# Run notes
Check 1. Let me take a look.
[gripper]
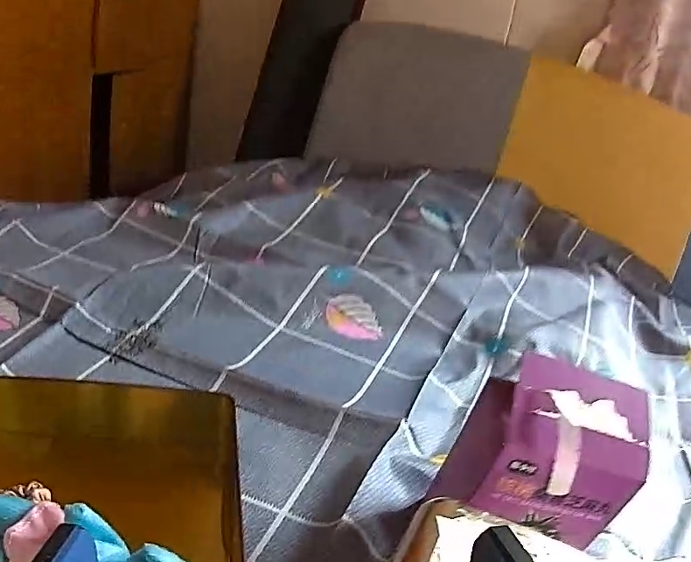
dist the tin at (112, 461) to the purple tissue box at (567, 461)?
0.296 m
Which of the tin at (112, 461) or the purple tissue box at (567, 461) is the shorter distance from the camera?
The purple tissue box
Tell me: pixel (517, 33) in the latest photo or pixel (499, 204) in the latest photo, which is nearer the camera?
Pixel (499, 204) in the latest photo
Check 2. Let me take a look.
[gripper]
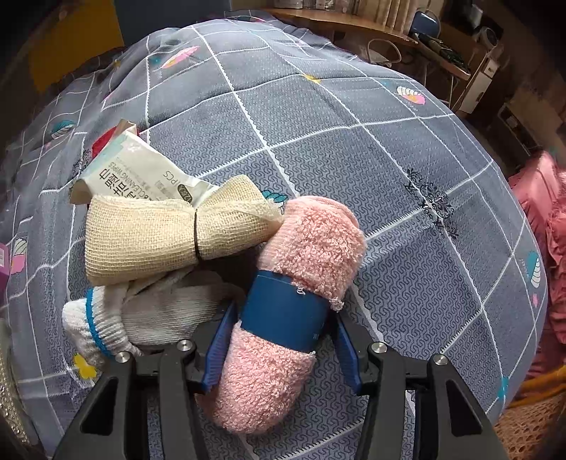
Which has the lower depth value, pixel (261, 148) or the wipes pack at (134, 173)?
The wipes pack at (134, 173)
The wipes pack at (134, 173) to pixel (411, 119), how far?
0.302 m
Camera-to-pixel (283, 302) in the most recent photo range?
0.090 m
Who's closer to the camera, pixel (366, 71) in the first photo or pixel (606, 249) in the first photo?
Pixel (606, 249) in the first photo
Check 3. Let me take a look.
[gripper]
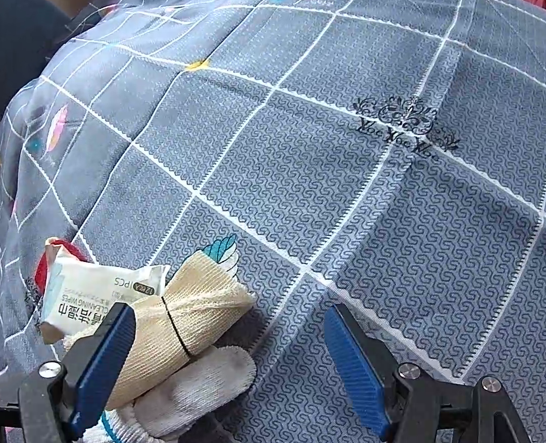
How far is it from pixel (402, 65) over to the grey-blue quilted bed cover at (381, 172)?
0.094 m
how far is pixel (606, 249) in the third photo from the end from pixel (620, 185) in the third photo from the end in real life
0.125 m
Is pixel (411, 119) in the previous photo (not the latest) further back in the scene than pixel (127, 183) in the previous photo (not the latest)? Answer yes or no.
Yes
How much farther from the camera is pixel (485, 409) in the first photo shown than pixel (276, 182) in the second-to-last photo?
0.147 m
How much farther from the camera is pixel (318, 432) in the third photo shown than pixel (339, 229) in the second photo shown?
0.034 m
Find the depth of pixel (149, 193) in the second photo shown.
0.119 m
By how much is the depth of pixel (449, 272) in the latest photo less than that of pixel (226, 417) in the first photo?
0.204 m
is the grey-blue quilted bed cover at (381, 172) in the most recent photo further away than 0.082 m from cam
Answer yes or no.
Yes
